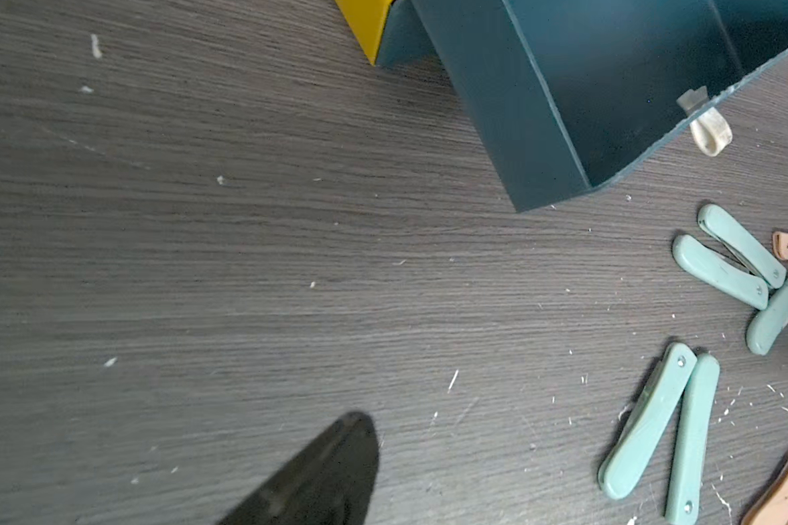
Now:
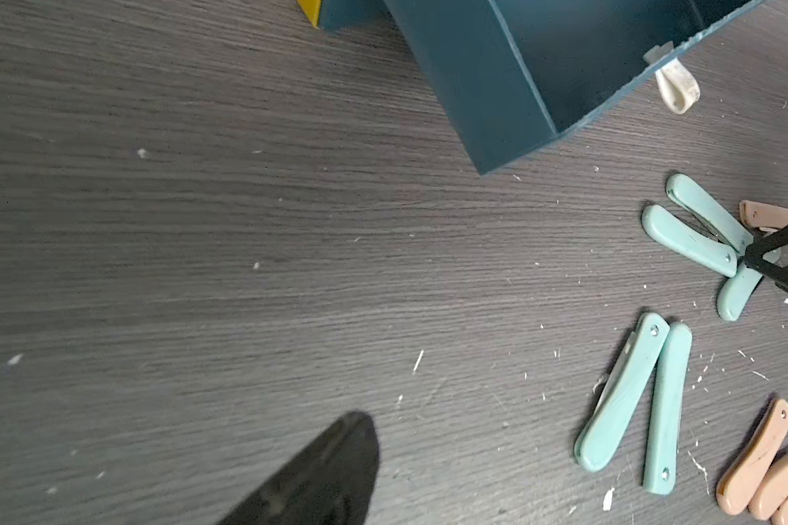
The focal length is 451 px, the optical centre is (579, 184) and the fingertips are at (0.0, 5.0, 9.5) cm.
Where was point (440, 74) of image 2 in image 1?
[484, 121]
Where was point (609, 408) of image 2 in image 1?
[633, 436]
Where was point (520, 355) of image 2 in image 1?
[549, 379]
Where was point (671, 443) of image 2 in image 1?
[695, 475]
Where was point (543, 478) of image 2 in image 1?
[566, 502]
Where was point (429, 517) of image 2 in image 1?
out of view
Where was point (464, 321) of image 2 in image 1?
[496, 344]
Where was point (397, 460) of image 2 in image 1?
[430, 474]
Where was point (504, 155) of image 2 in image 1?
[538, 202]
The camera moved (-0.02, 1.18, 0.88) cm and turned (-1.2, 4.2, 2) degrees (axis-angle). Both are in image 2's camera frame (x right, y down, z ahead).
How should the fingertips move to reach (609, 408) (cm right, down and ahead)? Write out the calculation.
In image 1: (633, 436)
Lens distortion: small, but non-square pixels can throw off triangulation
Depth ≈ 26.5 cm
Right of the camera ≈ 1.7 cm
Down from the camera ≈ 12.4 cm
From the fingertips = (right, down, depth) − fingertips = (1.7, 12.4, 26.5) − (0.0, 5.0, 9.5) = (1.7, 7.4, 17.0) cm
Between the fingers? no
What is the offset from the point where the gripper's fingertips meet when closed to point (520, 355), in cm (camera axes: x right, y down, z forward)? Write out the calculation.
In image 1: (549, 379)
Lens distortion: small, but non-square pixels can throw off triangulation
Depth ≈ 25.1 cm
Right of the camera ≈ -3.3 cm
Down from the camera ≈ 9.0 cm
From the fingertips = (right, down, depth) − fingertips = (-3.3, 9.0, 25.1) − (0.0, 5.0, 9.5) = (-3.3, 4.0, 15.6) cm
Between the fingers? no
